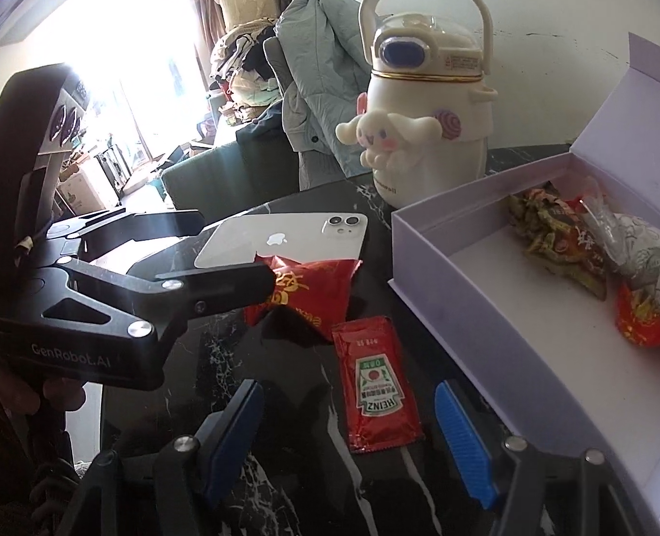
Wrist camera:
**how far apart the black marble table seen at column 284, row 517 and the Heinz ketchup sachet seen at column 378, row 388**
3.4in

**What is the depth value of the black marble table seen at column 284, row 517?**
4.2in

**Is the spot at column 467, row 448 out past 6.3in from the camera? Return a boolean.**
false

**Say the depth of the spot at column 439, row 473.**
4.4in

